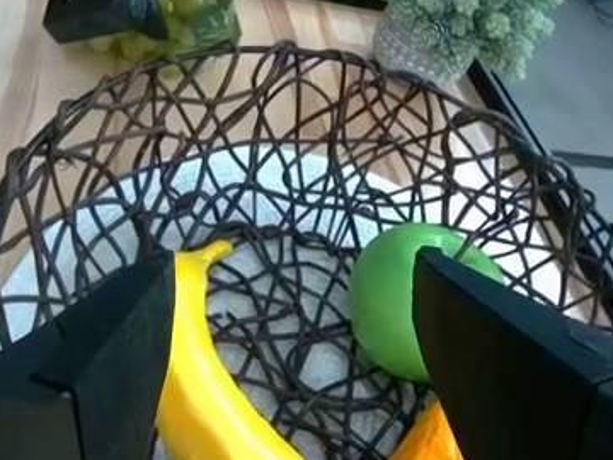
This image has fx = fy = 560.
Q: So that the arms' paths don't cross, which object should the left-hand arm in the image handle, the banana @ (235, 459) or the green apple @ (380, 285)?
A: the banana
Q: Approaching the green apple @ (380, 285) to sweep it apart from the banana @ (235, 459): come at it from the left or right, in camera terms?
A: left
